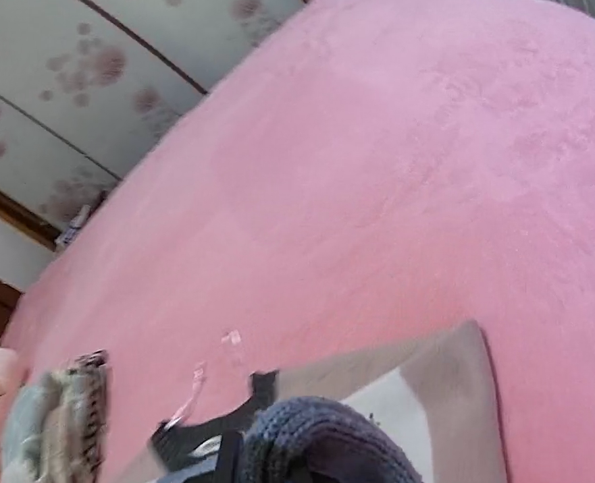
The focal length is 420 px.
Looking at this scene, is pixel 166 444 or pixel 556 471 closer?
pixel 556 471

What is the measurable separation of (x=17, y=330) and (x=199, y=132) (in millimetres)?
1214

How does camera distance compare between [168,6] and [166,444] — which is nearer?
[166,444]

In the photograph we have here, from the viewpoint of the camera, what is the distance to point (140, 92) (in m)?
1.943

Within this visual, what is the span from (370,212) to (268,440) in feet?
1.015

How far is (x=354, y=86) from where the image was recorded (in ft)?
1.902

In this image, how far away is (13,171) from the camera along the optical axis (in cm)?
202.8

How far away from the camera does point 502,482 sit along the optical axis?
0.171m

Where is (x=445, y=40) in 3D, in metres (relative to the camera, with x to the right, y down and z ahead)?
(0.200, -0.281, 0.488)

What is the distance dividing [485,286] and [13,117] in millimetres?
2407

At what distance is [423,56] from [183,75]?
1.730 meters

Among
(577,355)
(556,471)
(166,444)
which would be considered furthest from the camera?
(166,444)

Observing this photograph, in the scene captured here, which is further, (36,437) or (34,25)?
(34,25)

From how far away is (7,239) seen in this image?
2.048m

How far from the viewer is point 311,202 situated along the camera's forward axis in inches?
18.42

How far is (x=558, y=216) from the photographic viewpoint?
0.248m

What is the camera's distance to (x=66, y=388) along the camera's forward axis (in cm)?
52.6

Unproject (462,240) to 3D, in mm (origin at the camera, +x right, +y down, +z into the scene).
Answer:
(124, -5, 294)

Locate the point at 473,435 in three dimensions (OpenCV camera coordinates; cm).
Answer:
(10.3, 10.3, 19.9)

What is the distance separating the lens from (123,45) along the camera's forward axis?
1775 millimetres

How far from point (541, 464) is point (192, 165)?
2.925 ft

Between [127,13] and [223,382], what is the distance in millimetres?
1960

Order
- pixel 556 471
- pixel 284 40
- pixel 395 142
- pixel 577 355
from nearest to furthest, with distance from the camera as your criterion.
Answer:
1. pixel 556 471
2. pixel 577 355
3. pixel 395 142
4. pixel 284 40
